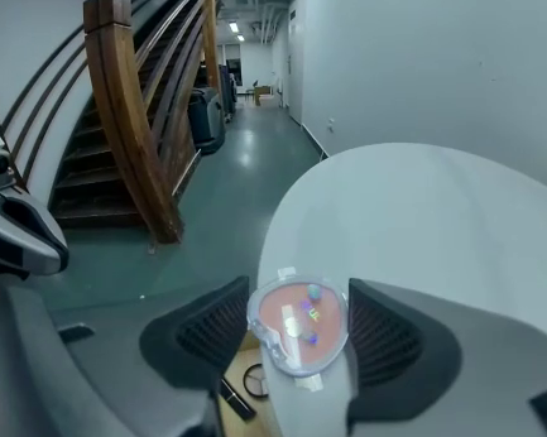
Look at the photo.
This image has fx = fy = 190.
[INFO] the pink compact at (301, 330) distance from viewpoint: 115 mm
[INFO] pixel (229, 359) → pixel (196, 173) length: 1959 mm
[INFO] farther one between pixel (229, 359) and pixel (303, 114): pixel (303, 114)
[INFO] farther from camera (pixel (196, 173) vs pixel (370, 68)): pixel (196, 173)
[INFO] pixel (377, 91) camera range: 781 mm
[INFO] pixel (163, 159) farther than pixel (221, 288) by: 1147 mm
